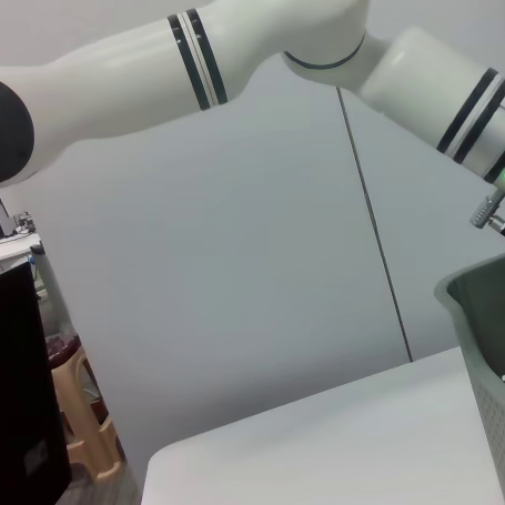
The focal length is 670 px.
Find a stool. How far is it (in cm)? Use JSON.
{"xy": [93, 450], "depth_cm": 229.0}
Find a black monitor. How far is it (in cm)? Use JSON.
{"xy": [10, 441], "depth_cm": 88.6}
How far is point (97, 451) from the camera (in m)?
2.291
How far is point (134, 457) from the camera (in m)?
0.872
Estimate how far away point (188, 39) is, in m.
0.411
